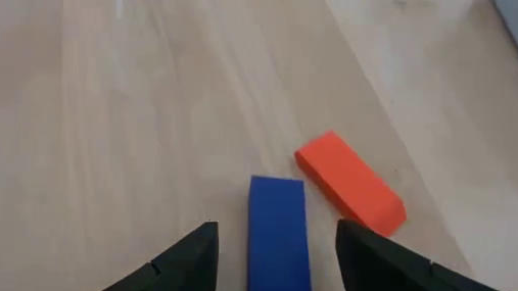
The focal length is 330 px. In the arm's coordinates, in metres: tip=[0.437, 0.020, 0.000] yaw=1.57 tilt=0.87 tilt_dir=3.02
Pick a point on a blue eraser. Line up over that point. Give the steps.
Blue eraser: at (279, 246)
Spot straight below the gripper: (274, 236)
Gap right in the image ≈ 0.001 m
Gap up in the image ≈ -0.003 m
Image right, in the arm's axes = (cos(yaw), sin(yaw)) = (cos(1.57), sin(1.57)) = (0.001, 1.000)
Image up, in the arm's axes = (-sin(yaw), cos(yaw)) = (-1.000, 0.001)
Move = gap right · image right + gap up · image up = 0.001 · (0.001, 1.000) + (-0.003) · (-1.000, 0.001) = (0.003, 0.001) m
Goal = tip + move = (0.437, 0.020) + (0.003, 0.001) = (0.440, 0.021) m
Length of the move = √(0.003² + 0.001²) = 0.003 m
Lined up before the move (within 0.02 m)? 0.003 < 0.02, so yes
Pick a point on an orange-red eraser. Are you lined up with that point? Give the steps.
Orange-red eraser: at (350, 191)
Spot straight below the gripper: (274, 236)
Gap right in the image ≈ 0.030 m
Gap up in the image ≈ 0.019 m
Image right, in the arm's axes = (cos(yaw), sin(yaw)) = (cos(1.57), sin(1.57)) = (0.001, 1.000)
Image up, in the arm's axes = (-sin(yaw), cos(yaw)) = (-1.000, 0.001)
Move = gap right · image right + gap up · image up = 0.030 · (0.001, 1.000) + 0.019 · (-1.000, 0.001) = (-0.019, 0.030) m
Goal = tip + move = (0.437, 0.020) + (-0.019, 0.030) = (0.418, 0.050) m
Length of the move = √((-0.019)² + 0.030²) = 0.036 m
Lined up (within 0.02 m)? 0.036 ≥ 0.02, so no
